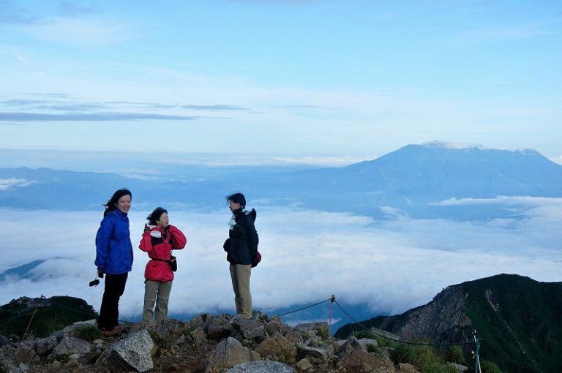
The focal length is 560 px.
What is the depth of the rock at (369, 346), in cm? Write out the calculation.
Endpoints: (358, 341), (377, 343)
Physical size ≈ 34.5 cm
Apparent size = √((377 - 358)² + (343 - 341)²) = 19 px
Depth = focal length · physical size / apparent size = 560 · 34.5 / 19 = 1016.8 cm
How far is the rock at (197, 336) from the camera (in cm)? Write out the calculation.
Endpoints: (194, 328), (202, 342)
Physical size ≈ 25.2 cm
Apparent size = √((202 - 194)² + (342 - 328)²) = 16 px
Depth = focal length · physical size / apparent size = 560 · 25.2 / 16 = 882.0 cm
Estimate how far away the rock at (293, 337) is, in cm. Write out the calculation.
Endpoints: (288, 331), (301, 343)
Physical size ≈ 27.2 cm
Apparent size = √((301 - 288)² + (343 - 331)²) = 18 px
Depth = focal length · physical size / apparent size = 560 · 27.2 / 18 = 846.2 cm
